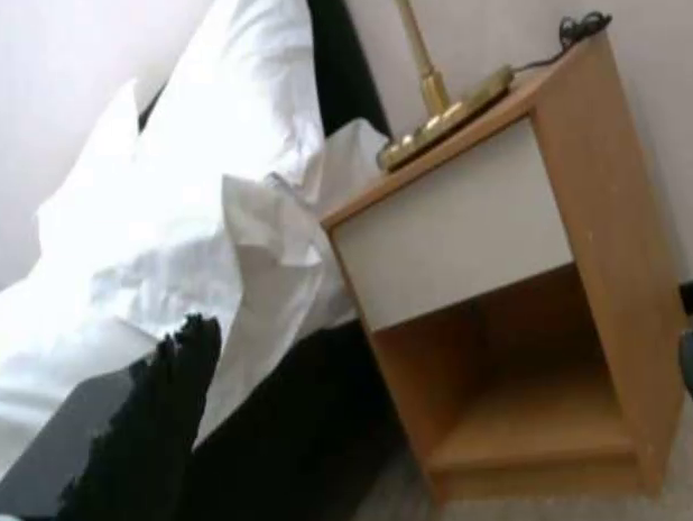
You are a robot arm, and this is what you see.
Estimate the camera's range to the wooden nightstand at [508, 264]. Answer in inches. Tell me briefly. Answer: From the lens, the wooden nightstand at [508, 264] is about 28.5 in away.
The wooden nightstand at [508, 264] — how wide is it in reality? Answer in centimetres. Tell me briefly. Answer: The real-world width of the wooden nightstand at [508, 264] is close to 50.0 cm.
